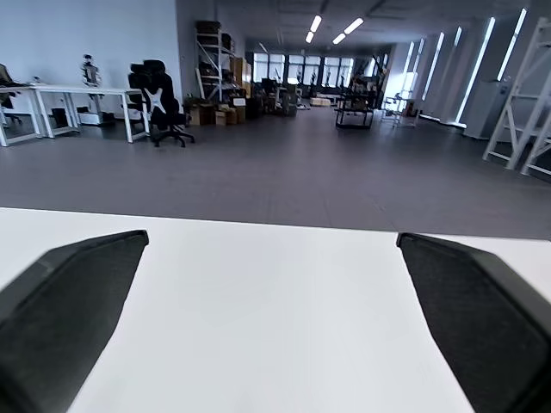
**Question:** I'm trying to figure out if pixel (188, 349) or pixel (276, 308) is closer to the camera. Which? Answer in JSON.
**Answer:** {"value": "pixel (188, 349)"}

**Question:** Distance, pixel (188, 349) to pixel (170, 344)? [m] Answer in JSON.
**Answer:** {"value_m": 0.019}

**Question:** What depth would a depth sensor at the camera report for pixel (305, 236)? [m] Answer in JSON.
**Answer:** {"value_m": 0.405}

